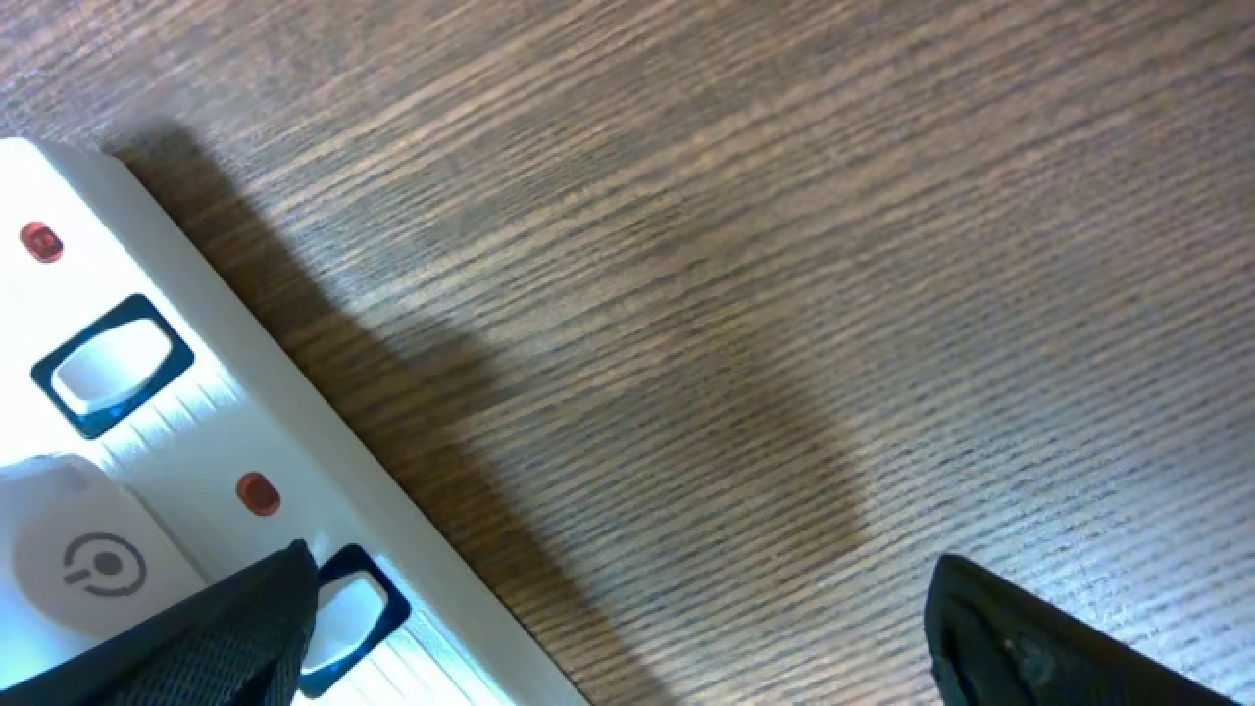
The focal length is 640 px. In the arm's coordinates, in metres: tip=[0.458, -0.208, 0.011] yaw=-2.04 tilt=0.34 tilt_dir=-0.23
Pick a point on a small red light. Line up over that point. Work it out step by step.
Small red light: pixel (42, 242)
Spot straight below the gripper: (631, 528)
Error right in the image ≈ -0.096 m
Error up in the image ≈ 0.051 m
Image right, in the arm's axes = (cos(yaw), sin(yaw)) = (cos(-2.04), sin(-2.04)) = (-0.452, -0.892)
Image up, in the arm's axes = (-sin(yaw), cos(yaw)) = (0.892, -0.452)
Move = error right × image right + error up × image up = -0.096 × (-0.452, -0.892) + 0.051 × (0.892, -0.452) = (0.089, 0.063) m
Goal = tip + move = (0.458, -0.208) + (0.089, 0.063) = (0.547, -0.145) m
Distance to move = √(0.089² + 0.063²) = 0.109 m
Lined up to begin with (within 0.02 m)? 0.109 ≥ 0.02, so no
